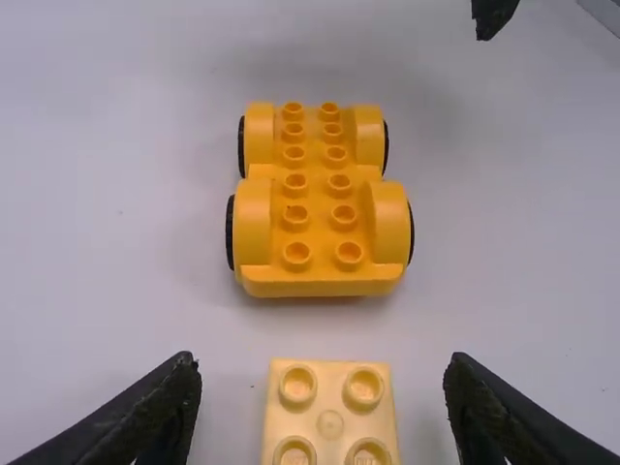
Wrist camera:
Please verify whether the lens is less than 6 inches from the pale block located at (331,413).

yes

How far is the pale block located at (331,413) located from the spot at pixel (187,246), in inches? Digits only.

3.4

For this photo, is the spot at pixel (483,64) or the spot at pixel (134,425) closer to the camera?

spot at pixel (134,425)

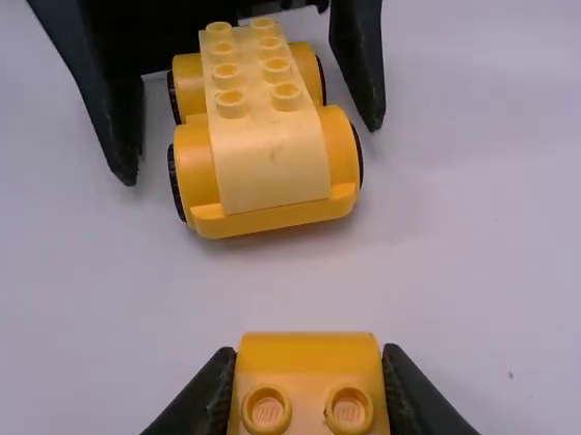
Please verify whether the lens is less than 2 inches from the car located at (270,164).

no

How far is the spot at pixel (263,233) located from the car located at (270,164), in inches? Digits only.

1.2

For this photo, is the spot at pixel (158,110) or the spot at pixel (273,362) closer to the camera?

spot at pixel (273,362)

